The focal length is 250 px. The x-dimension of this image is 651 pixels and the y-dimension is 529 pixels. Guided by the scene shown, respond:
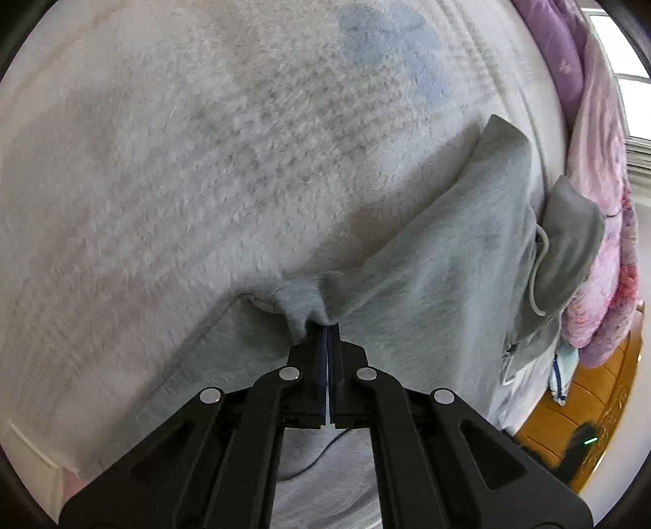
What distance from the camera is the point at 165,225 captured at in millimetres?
97

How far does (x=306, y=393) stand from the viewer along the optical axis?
0.073 metres

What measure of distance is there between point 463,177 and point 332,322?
0.140 meters

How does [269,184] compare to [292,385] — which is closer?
[292,385]

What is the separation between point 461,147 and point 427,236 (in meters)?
0.092

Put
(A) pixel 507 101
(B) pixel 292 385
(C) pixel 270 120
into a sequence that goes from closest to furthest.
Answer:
(B) pixel 292 385 → (C) pixel 270 120 → (A) pixel 507 101

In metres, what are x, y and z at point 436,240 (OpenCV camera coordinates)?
(0.066, -0.013, 0.138)

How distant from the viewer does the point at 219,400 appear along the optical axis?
0.062m

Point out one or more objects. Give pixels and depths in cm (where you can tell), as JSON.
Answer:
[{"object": "orange wooden floor", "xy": [602, 390]}, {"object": "fluffy white blanket", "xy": [203, 183], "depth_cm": 10.0}, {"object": "pale drawstring", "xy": [531, 287]}, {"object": "grey sweatshirt", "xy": [447, 264]}]

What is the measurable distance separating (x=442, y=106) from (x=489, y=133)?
6.2 centimetres

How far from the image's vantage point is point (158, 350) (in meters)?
0.105

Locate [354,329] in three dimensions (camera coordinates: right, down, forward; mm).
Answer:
(17, 38, 137)

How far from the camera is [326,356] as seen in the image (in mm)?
92

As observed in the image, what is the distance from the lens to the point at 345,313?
11.7 cm

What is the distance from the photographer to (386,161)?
0.439 ft

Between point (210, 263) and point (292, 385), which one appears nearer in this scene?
point (292, 385)

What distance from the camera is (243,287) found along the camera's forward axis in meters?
0.118

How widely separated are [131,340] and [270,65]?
0.526 ft
